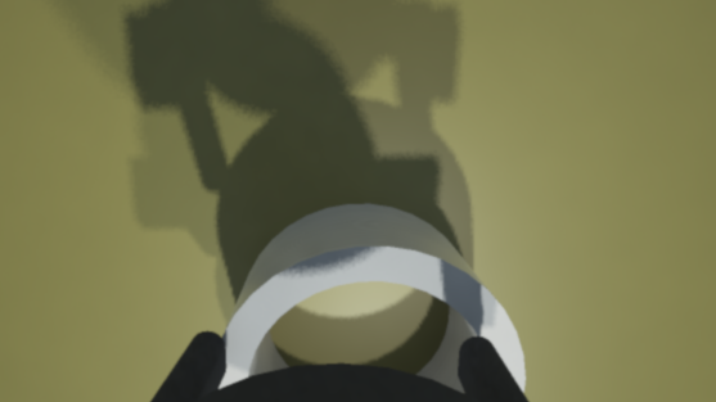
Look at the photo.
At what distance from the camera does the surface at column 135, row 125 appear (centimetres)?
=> approx. 15.7 cm
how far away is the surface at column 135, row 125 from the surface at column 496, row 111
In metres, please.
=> approx. 0.134 m
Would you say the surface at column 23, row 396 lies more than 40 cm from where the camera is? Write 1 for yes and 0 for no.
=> 0
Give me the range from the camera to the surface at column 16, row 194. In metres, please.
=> approx. 0.160 m
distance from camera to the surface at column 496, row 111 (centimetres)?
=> approx. 16.5 cm
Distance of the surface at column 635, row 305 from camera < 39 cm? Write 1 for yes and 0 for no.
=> 1
